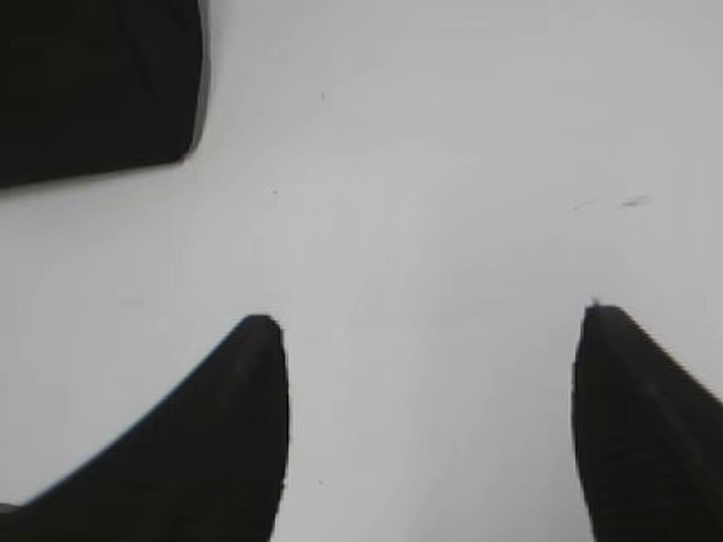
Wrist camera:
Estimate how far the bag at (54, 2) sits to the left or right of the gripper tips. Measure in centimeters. Left: 15.8 cm.
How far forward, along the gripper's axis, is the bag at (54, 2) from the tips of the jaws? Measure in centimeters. 26.4 cm.
